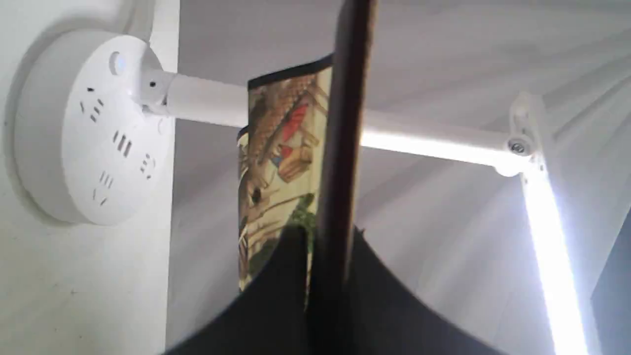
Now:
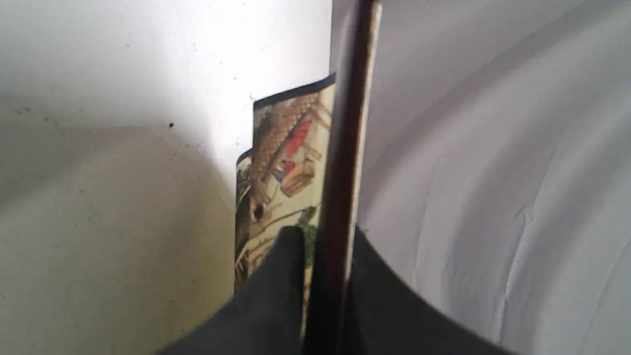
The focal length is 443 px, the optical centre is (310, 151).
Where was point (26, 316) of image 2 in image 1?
out of view
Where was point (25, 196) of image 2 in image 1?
out of view
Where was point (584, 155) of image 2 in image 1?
[440, 280]
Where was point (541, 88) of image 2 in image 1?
[399, 222]
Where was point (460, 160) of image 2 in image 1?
hidden
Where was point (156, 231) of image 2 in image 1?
out of view
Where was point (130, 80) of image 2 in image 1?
out of view
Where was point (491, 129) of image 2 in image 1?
hidden
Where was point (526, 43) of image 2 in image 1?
[384, 185]
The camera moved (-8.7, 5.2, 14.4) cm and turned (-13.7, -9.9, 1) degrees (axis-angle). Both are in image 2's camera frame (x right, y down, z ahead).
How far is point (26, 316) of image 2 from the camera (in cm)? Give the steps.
Same point in image 1: out of view, so can't triangulate
Depth by eye ≈ 12.1 cm
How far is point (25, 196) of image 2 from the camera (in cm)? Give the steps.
Same point in image 1: out of view, so can't triangulate
Depth by eye ≈ 11.5 cm
